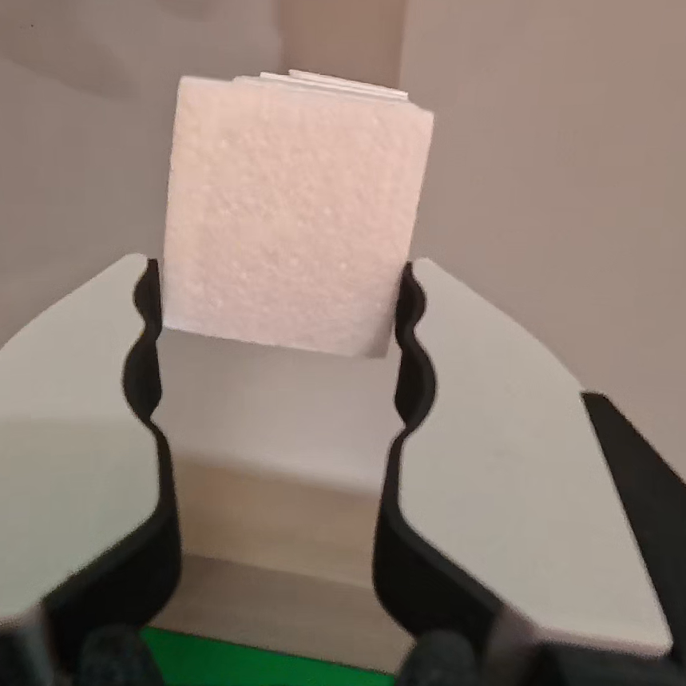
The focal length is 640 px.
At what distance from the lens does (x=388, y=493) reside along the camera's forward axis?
0.260 ft

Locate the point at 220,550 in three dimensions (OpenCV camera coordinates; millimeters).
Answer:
(-79, 127, 403)

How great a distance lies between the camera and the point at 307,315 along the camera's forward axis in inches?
5.07

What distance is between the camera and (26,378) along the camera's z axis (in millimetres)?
90

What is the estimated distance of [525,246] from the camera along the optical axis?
0.324m

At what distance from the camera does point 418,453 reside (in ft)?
0.280

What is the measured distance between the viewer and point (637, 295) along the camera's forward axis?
1.096 ft

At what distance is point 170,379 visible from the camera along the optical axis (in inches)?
14.05

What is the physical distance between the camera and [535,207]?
0.317m

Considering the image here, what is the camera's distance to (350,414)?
0.364 m
